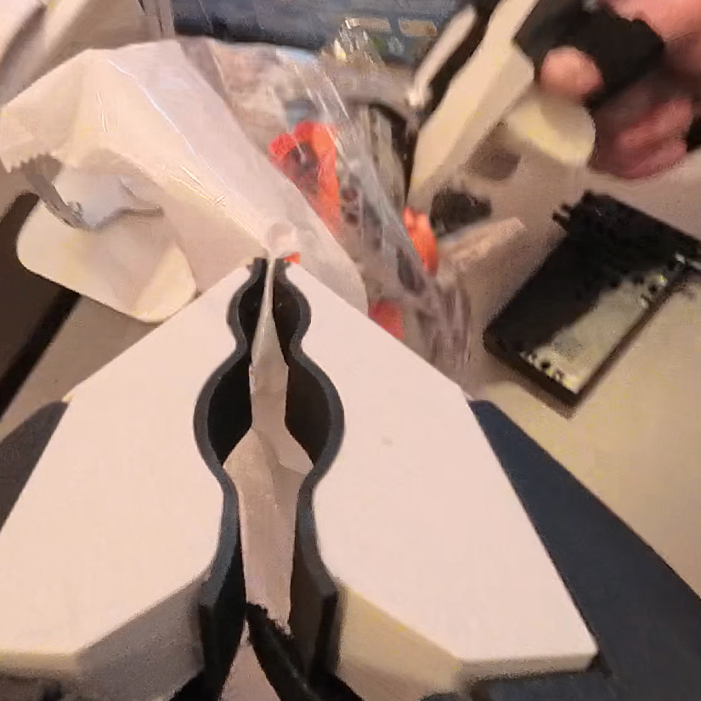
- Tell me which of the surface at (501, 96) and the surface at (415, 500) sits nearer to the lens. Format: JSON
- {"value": "surface at (415, 500)"}
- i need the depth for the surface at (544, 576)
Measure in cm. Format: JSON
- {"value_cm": 7.4}
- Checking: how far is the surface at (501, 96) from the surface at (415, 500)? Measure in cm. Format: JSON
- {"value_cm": 20.6}
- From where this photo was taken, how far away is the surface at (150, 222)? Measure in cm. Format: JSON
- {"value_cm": 48.0}
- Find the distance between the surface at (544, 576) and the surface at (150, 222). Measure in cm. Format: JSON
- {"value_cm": 45.5}
